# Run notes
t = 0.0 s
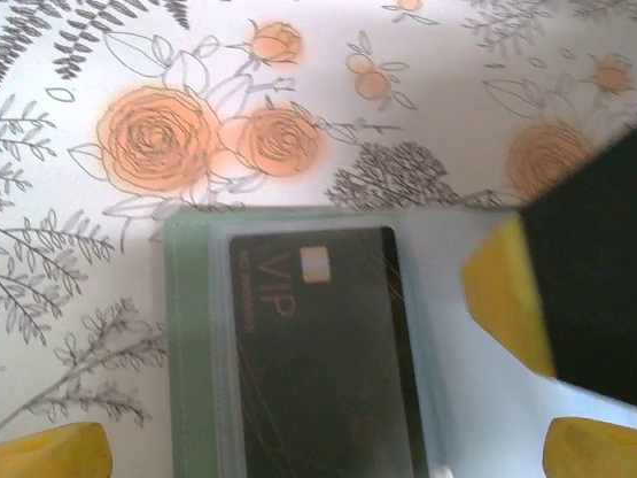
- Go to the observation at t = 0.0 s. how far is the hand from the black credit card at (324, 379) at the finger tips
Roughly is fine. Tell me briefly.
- Around 4 cm to the black credit card at (324, 379).
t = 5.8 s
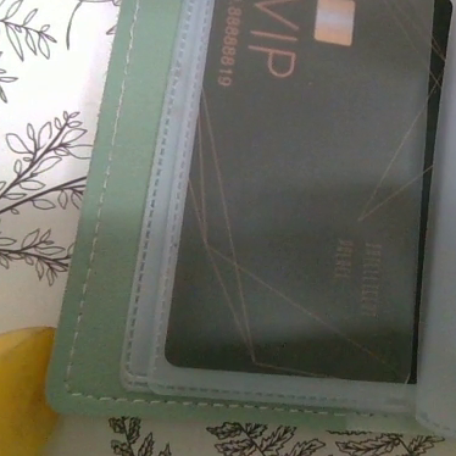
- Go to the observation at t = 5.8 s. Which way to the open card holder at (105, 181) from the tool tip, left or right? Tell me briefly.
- Pretty sure it's left.
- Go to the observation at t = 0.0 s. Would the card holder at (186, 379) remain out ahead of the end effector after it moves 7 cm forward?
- No.
